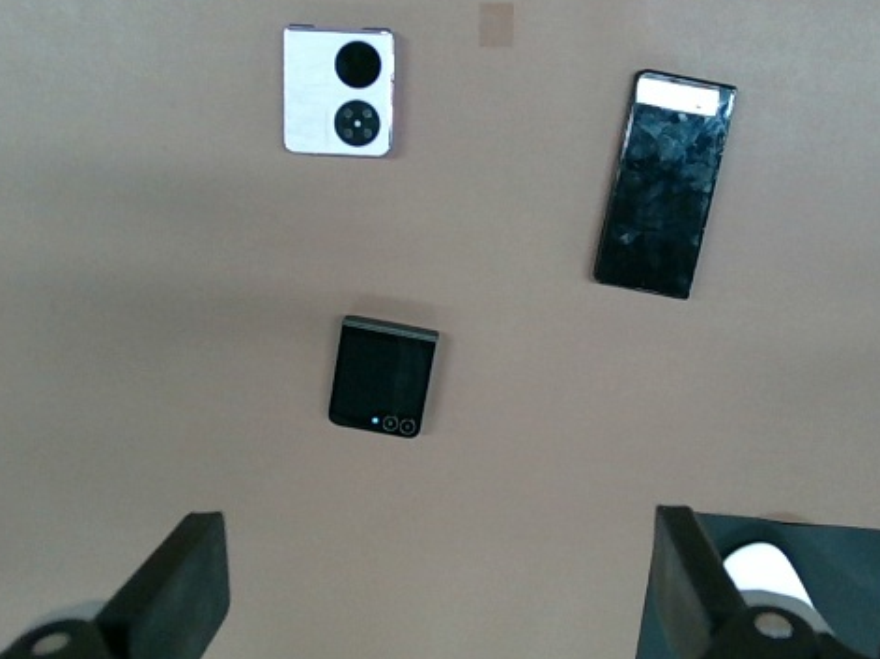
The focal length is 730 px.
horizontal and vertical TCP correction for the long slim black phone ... 13.7 centimeters right, then 7.6 centimeters up
